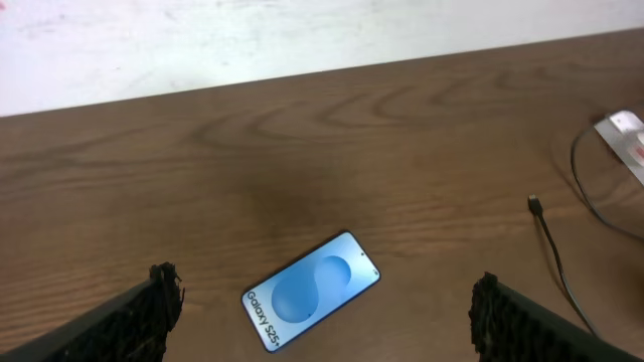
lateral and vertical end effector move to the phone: left: 4 centimetres, down: 22 centimetres
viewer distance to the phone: 38 centimetres
